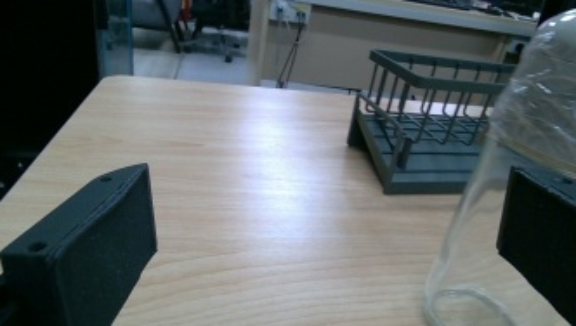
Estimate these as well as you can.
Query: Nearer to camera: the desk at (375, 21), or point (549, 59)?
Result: Point (549, 59)
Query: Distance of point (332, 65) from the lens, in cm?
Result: 168.1 centimetres
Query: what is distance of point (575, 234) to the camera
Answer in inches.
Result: 2.9 inches
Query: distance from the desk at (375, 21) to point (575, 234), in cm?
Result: 170.5 centimetres
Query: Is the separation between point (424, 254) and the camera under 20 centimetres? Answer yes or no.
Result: No
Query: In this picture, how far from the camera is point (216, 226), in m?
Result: 0.255 metres
